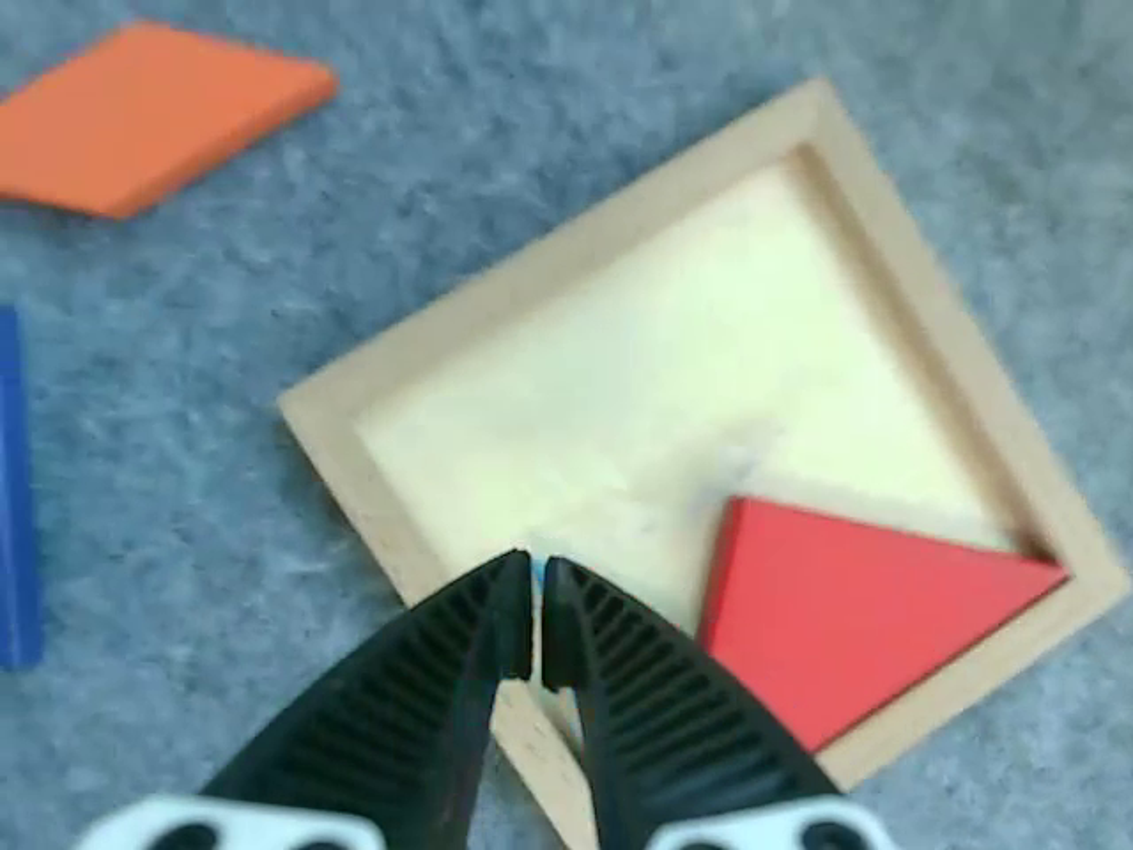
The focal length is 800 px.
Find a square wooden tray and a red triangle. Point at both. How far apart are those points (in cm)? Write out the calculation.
Square wooden tray: pixel (746, 326), depth ≈ 15.6 cm
Red triangle: pixel (832, 611), depth ≈ 15.1 cm
Difference across the image ≈ 5.7 cm
Depth difference = 15.6 − 15.1 = 0.5 cm
Straight-line distance = √(difference across the image² + depth difference²) = √(5.7² + 0.5²) = 5.7 cm
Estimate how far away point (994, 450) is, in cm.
15.7
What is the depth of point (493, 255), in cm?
15.3
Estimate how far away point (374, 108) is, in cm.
15.1
